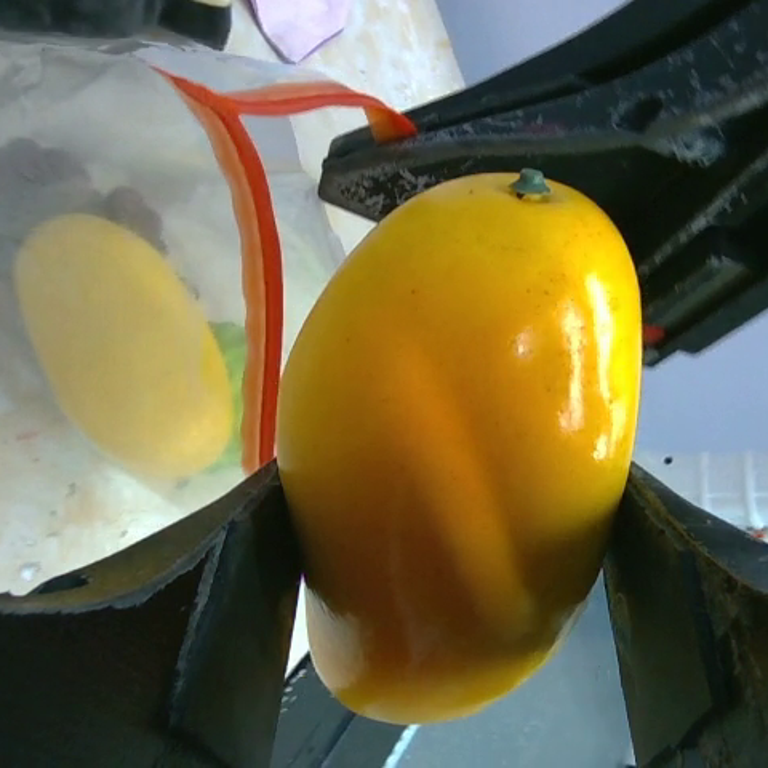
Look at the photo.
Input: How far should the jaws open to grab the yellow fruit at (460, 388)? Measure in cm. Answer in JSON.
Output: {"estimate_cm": 5.8}
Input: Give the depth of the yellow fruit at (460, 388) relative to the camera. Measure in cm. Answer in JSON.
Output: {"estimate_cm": 9.1}
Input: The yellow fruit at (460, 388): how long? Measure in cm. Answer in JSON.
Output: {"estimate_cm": 9.8}
